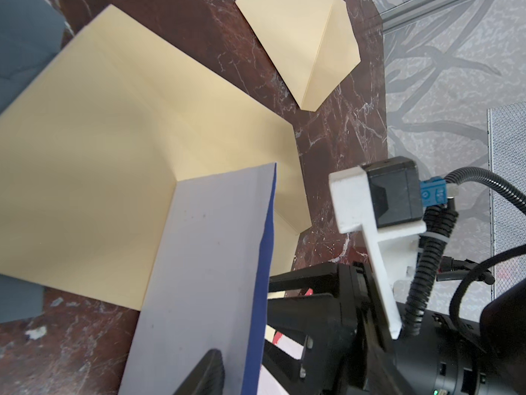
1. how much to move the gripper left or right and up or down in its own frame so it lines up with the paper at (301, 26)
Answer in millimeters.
6 millimeters to the right; 140 millimeters up
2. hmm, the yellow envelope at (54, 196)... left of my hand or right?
Left
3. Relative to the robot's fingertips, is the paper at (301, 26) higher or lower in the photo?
Higher
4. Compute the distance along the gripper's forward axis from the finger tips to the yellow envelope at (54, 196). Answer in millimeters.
44 millimeters
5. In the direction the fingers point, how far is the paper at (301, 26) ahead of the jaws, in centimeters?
29.0 centimeters
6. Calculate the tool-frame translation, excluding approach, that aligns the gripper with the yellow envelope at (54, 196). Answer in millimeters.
111 millimeters to the left; 44 millimeters up
